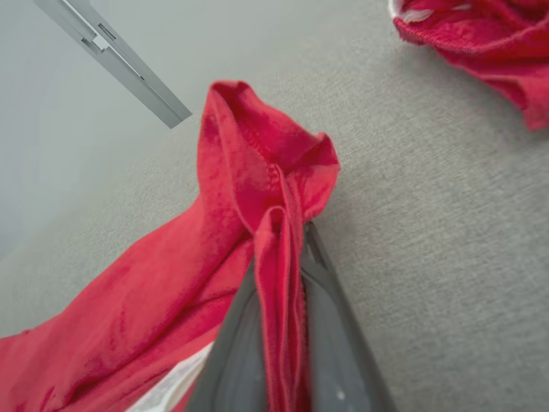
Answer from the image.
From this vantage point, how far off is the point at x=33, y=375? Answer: 17.6 cm.
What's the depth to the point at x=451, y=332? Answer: 10.2 cm.
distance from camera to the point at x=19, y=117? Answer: 66.0 cm.
